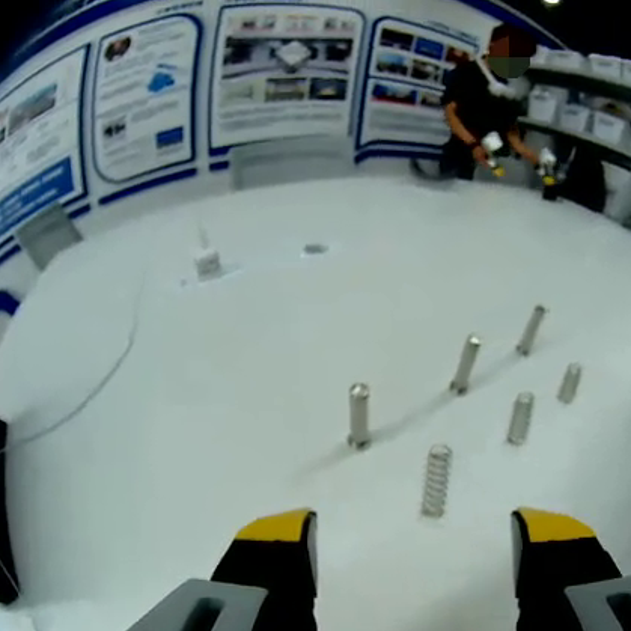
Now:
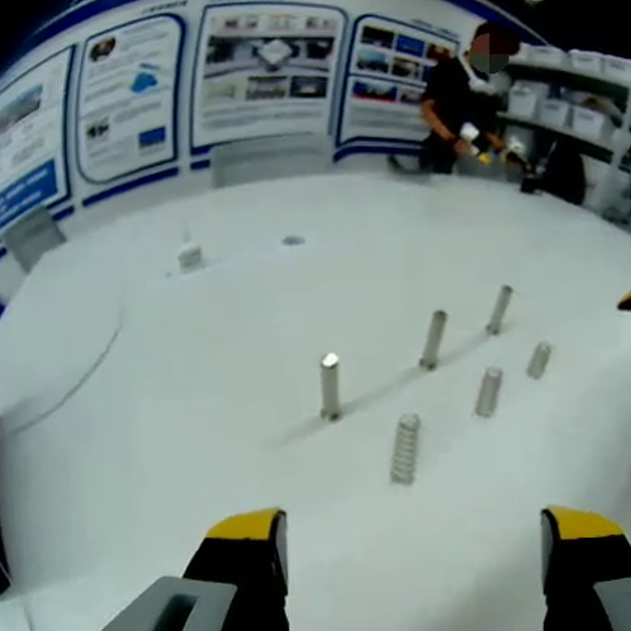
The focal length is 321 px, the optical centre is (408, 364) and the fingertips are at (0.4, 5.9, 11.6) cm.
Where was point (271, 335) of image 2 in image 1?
[293, 352]
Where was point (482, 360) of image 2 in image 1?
[513, 384]
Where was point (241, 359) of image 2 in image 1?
[262, 377]
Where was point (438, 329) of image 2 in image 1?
[471, 355]
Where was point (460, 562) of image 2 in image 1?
[488, 596]
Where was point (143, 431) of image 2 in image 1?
[159, 449]
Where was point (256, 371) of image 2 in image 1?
[278, 391]
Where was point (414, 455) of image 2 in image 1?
[445, 487]
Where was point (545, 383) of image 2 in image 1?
[575, 408]
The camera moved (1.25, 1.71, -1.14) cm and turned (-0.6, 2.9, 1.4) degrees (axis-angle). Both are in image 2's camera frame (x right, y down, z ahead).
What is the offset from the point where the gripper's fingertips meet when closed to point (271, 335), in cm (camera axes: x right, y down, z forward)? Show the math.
Same point in image 1: (293, 352)
Lens distortion: too large to triangulate
Depth ≈ 29.6 cm
Right of the camera ≈ -13.5 cm
Down from the camera ≈ -2.9 cm
From the fingertips = (right, down, depth) − fingertips = (-13.5, -2.9, 29.6) − (0.4, 5.9, 11.6) = (-13.9, -8.8, 18.0) cm
Between the fingers? no
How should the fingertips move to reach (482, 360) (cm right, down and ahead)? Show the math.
Same point in image 1: (513, 384)
Lens distortion: small
With the camera's turn undone = (513, 384) rotated by (0.6, -2.9, -1.4) degrees = (496, 378)
Disparity in y = 378 − 360 = 18 px
Pixels from centre = 378 − 364 = 14 px
Depth = (focal length × move down − pixels from centre × move ahead) ÷ disparity = (321 × 1.71 − 14 × (-1.14)) ÷ 18 = (548.91 − (-15.96)) ÷ 18 = 564.87 ÷ 18 = 31.4 cm
Right of the camera ≈ 7.4 cm
Down from the camera ≈ -0.3 cm
From the fingertips = (right, down, depth) − fingertips = (7.4, -0.3, 31.4) − (0.4, 5.9, 11.6) = (7.0, -6.2, 19.8) cm
Between the fingers? no
